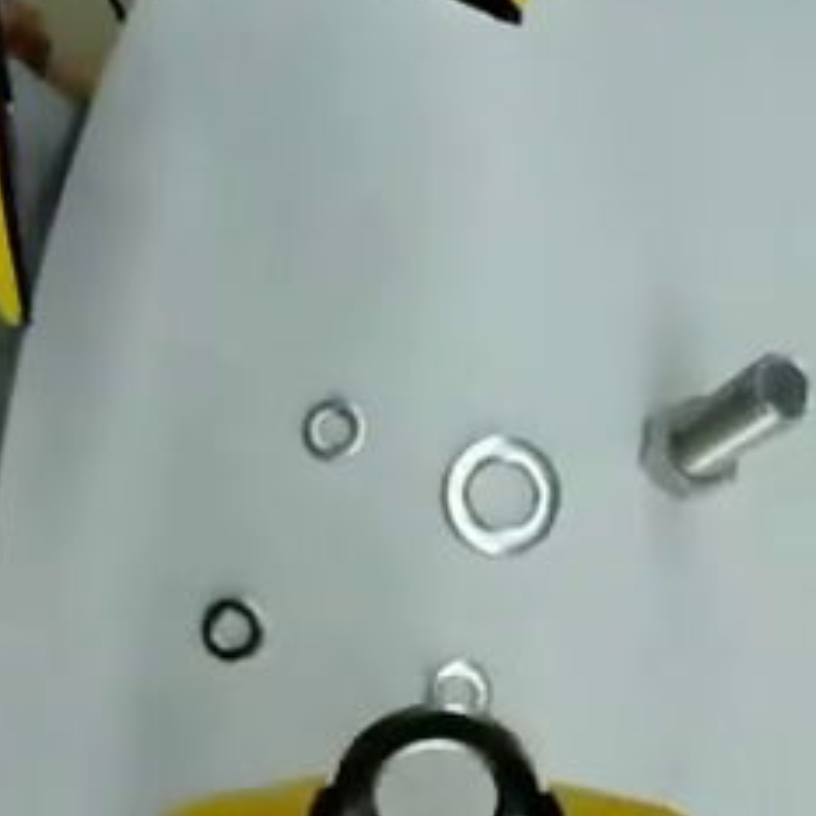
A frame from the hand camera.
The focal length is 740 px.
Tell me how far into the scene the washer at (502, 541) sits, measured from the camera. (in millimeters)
Roughly 225 millimeters

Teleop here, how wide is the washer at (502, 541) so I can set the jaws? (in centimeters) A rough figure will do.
Roughly 4 centimeters

